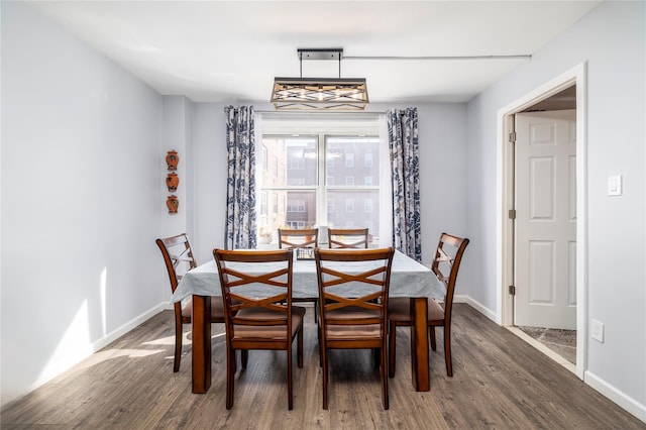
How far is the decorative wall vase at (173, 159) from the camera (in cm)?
389.5
